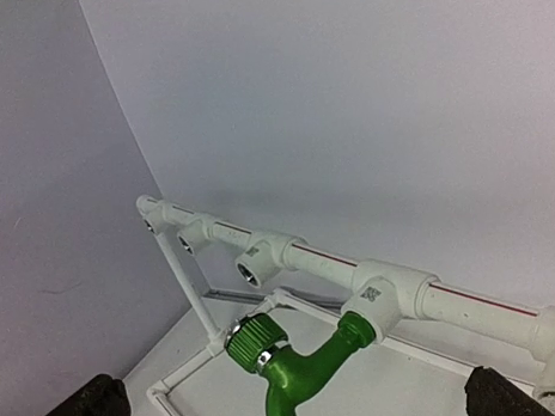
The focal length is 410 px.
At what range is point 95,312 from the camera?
0.908 metres

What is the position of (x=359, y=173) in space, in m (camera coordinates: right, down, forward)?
(0.145, -0.060, 0.719)

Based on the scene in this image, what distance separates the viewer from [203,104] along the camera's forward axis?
0.830 m

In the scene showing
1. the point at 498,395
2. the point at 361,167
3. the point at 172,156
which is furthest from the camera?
the point at 172,156

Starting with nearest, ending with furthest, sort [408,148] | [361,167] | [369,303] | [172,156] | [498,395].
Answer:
[498,395]
[369,303]
[408,148]
[361,167]
[172,156]

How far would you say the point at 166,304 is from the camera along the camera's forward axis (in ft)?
3.522

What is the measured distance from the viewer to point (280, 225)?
0.897 metres

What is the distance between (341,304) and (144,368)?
50.9cm

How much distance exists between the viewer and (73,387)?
836 mm

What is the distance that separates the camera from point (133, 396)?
33.45 inches

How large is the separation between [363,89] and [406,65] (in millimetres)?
85

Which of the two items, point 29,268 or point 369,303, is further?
point 29,268

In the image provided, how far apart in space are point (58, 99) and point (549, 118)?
0.976 m

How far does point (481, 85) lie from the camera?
523 millimetres

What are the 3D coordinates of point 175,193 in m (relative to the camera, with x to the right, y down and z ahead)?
(-0.266, -0.038, 1.051)

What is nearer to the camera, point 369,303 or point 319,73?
point 369,303

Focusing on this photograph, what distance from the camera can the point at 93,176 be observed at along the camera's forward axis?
0.929 metres

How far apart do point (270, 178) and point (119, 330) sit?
54.2cm

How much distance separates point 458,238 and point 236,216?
506 mm

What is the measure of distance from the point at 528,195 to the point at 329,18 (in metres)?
0.419

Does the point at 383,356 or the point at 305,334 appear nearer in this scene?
the point at 383,356

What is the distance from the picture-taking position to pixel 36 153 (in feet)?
2.654

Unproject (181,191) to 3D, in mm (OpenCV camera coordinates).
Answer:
(-245, -40, 1031)
